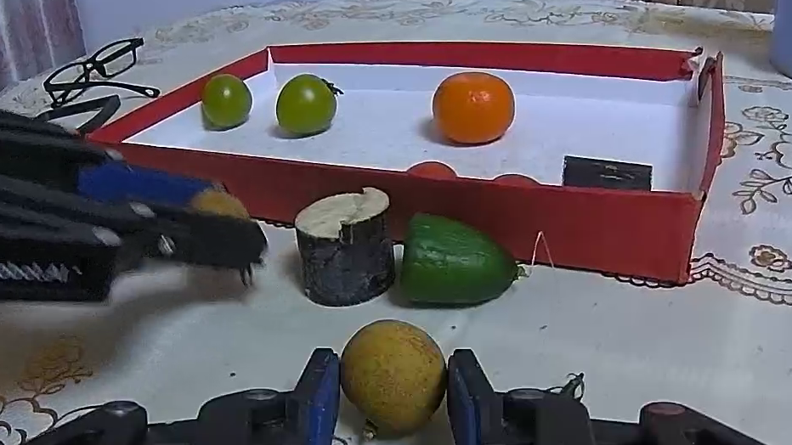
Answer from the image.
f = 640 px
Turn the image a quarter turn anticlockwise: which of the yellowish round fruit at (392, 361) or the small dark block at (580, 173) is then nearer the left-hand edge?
the small dark block
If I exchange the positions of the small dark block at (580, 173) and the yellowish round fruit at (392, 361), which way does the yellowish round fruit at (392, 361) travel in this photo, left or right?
right
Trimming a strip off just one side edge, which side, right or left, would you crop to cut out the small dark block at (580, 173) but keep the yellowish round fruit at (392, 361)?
right
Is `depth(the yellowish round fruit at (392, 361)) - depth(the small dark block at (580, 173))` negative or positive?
negative
